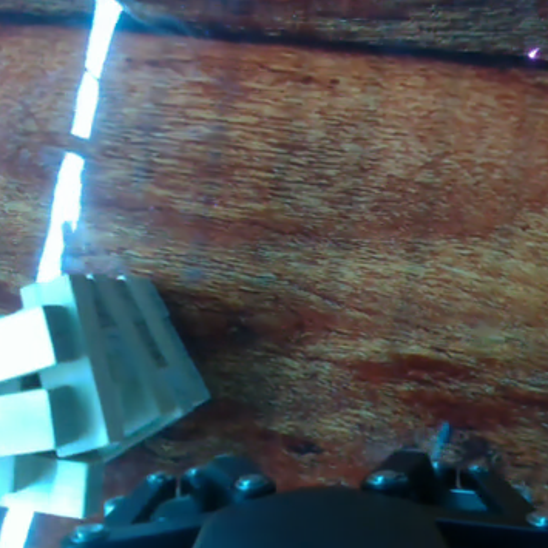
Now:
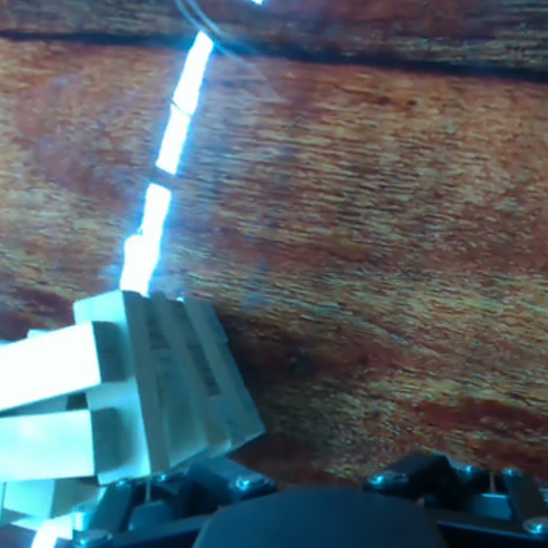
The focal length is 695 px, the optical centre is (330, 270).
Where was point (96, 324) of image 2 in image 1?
[46, 309]
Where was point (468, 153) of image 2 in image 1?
[388, 129]
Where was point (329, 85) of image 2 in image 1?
[254, 65]
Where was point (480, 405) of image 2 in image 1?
[407, 359]
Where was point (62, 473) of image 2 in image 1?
[21, 449]
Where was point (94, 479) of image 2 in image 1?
[53, 453]
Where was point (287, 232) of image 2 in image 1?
[222, 208]
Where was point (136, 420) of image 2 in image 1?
[91, 396]
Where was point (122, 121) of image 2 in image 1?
[47, 102]
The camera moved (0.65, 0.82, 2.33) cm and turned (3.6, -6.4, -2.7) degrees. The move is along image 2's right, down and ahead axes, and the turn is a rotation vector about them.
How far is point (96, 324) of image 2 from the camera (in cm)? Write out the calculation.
Match in image 1: (46, 309)
Lens distortion: small
Without the rotation = (46, 309) rotated by (-3.6, 6.4, 2.7) degrees = (129, 339)
Parallax in x = 129 − 96 = 33 px
Pixels from centre = 129 − 330 = -201 px
Depth = (focal length × move right − pixels from centre × move ahead) ÷ parallax = (695 × 0.65 − (-201) × 2.33) ÷ 33 = (451.75 − (-468.33)) ÷ 33 = 920.08 ÷ 33 = 27.9 cm
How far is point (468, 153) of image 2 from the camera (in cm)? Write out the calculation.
Match in image 1: (388, 129)
Lens distortion: small
Without the rotation = (388, 129) rotated by (-3.6, 6.4, 2.7) degrees = (472, 177)
Parallax in y = 177 − 153 = 24 px
Pixels from centre = 177 − 270 = -93 px
Depth = (focal length × move down − pixels from centre × move ahead) ÷ parallax = (695 × 0.82 − (-93) × 2.33) ÷ 24 = (569.9 − (-216.69)) ÷ 24 = 786.59 ÷ 24 = 32.8 cm
